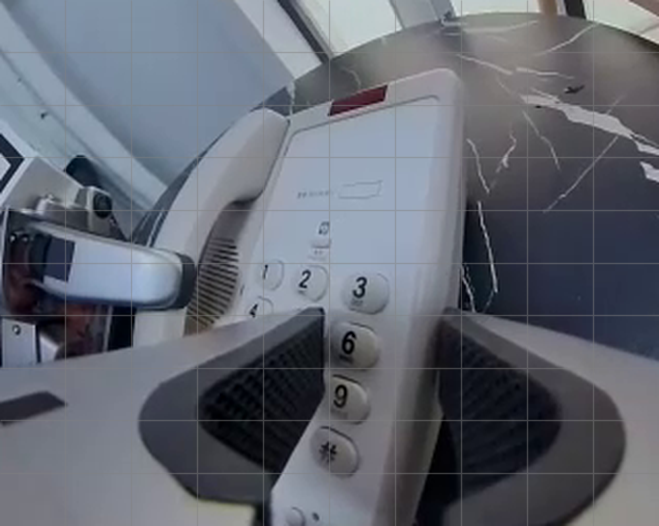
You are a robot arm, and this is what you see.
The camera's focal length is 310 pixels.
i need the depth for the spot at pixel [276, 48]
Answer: 747 mm
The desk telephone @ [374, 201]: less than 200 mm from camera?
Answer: yes
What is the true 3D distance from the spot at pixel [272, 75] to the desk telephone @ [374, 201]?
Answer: 866 mm
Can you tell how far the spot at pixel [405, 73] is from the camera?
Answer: 271 mm
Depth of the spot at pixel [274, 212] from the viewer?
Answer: 157 mm
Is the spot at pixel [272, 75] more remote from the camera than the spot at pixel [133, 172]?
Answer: no
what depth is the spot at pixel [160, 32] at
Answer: 719 mm
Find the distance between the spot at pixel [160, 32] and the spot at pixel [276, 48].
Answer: 364 mm
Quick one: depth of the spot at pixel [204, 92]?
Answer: 874 mm
